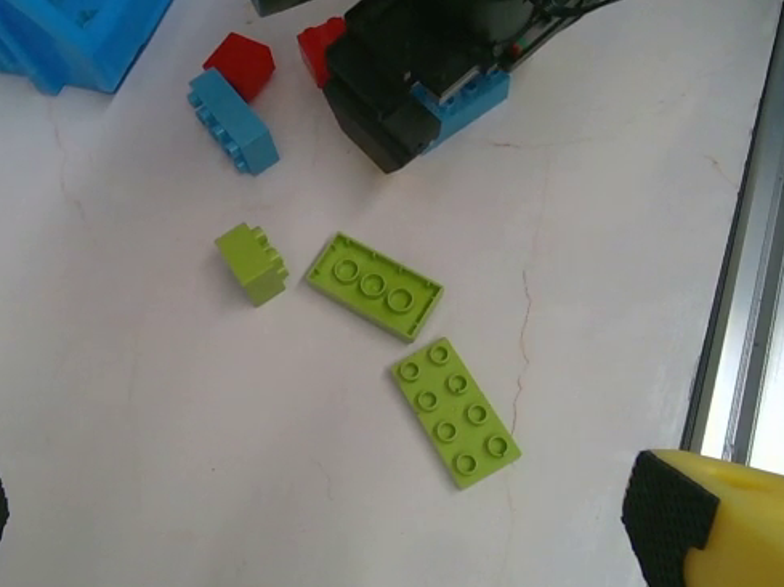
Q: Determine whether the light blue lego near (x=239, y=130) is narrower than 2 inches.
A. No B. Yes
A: B
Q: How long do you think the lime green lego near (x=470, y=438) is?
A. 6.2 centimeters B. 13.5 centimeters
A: A
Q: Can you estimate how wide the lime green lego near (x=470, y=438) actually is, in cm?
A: 3.1 centimeters
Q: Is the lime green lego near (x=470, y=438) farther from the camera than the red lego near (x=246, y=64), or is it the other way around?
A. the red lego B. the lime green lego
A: A
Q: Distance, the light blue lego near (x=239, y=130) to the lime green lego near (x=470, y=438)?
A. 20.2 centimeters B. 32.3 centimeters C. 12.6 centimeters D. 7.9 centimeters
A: A
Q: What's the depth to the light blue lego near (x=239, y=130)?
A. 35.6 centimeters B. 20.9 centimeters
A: A
